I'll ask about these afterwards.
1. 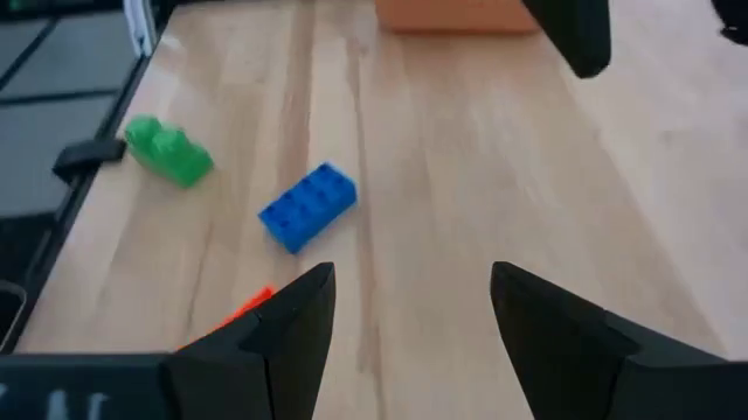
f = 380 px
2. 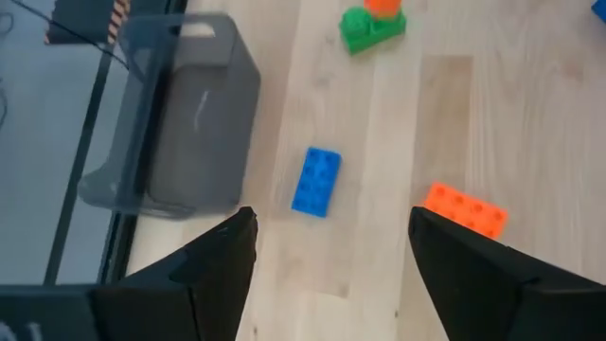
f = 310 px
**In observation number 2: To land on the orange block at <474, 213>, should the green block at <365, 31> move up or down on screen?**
Down.

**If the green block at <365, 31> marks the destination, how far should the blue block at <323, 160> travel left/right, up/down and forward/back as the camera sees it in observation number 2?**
Right: 42mm, up: 129mm, forward: 10mm.

